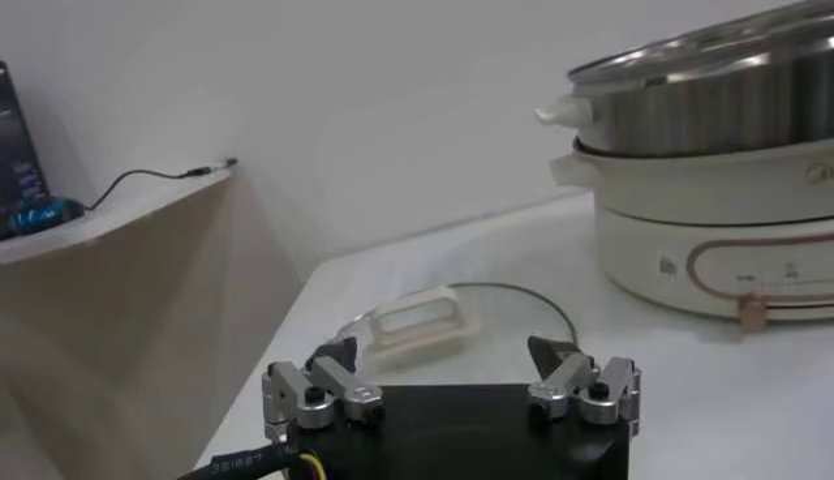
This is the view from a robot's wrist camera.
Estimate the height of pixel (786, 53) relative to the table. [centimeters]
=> ~20.3 cm
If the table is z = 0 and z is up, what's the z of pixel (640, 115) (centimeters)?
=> ~17.9 cm
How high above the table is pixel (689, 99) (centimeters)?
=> ~18.7 cm
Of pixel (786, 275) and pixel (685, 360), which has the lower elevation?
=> Pixel (685, 360)
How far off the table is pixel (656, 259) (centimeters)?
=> ~5.5 cm
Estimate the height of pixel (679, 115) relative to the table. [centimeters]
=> ~17.7 cm
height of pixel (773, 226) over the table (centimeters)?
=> ~8.9 cm
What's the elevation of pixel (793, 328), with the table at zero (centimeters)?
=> ~0.0 cm
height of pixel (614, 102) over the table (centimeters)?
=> ~19.2 cm
